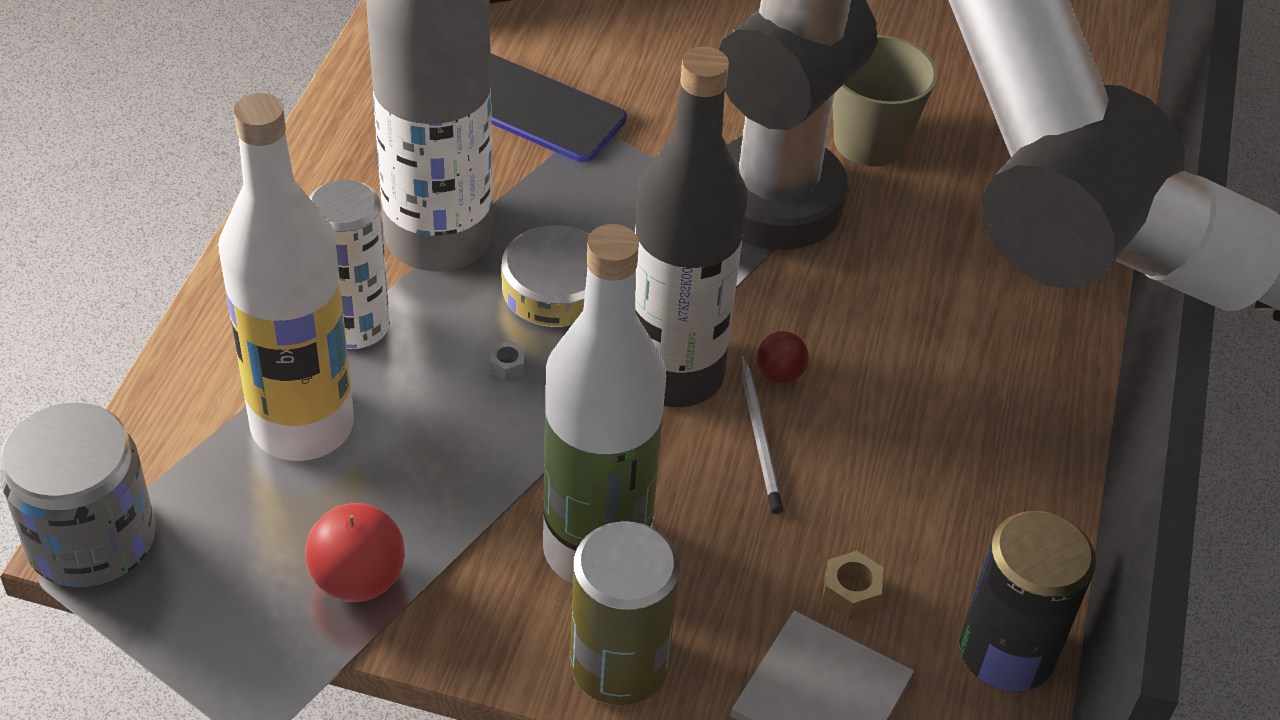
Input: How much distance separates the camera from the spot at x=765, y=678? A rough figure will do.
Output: 1.2 m
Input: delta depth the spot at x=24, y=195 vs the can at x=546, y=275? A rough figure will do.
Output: 1.0 m
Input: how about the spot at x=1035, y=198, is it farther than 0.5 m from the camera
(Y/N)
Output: Y
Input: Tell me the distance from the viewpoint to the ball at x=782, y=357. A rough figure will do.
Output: 1.4 m
